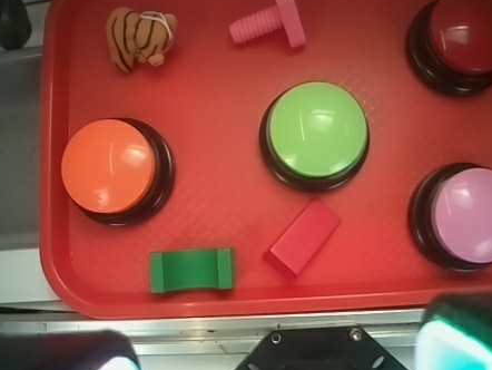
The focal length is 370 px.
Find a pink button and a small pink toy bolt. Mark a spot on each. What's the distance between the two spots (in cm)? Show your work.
Pink button: at (476, 210), depth ≈ 26.5 cm
Small pink toy bolt: at (269, 20), depth ≈ 28.7 cm
Offset across the image ≈ 21.5 cm
Depth offset = 28.7 − 26.5 = 2.2 cm
Straight-line distance = √(offset across the image² + depth offset²) = √(21.5² + 2.2²) = 21.6 cm
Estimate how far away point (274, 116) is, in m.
0.270
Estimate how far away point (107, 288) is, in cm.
29.1
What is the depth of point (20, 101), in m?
0.322
